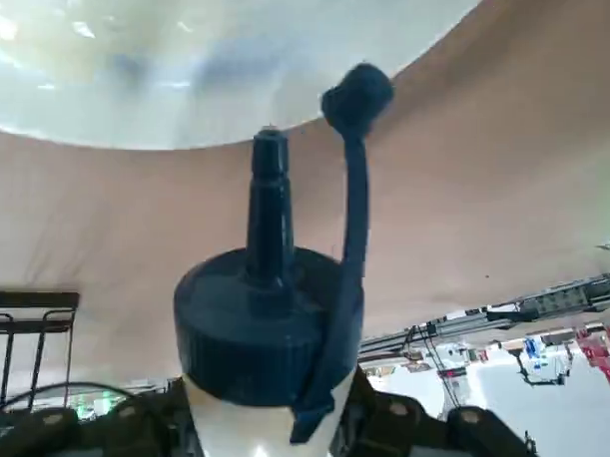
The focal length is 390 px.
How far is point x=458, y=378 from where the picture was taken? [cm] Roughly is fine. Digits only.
159
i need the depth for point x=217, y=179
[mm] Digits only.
206
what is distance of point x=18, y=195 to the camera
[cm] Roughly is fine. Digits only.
20
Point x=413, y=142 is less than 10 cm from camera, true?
Nope
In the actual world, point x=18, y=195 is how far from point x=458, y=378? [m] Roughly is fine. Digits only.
1.73
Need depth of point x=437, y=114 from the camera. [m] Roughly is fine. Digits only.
0.18
